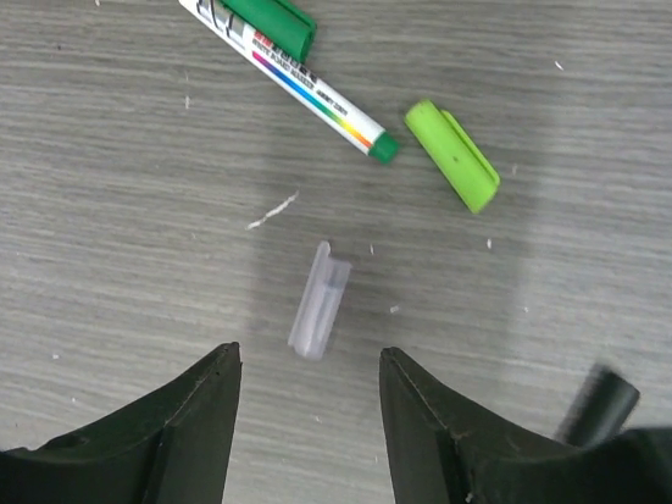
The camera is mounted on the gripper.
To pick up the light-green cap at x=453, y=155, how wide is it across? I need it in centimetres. Probably around 1.5 centimetres.
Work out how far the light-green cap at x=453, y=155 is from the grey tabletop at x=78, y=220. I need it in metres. Around 0.159 metres.
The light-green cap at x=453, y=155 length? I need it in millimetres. It comes to about 41 millimetres.
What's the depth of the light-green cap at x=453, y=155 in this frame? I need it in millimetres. 162 millimetres.
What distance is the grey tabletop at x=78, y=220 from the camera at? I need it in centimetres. I'd say 21.0 centimetres.
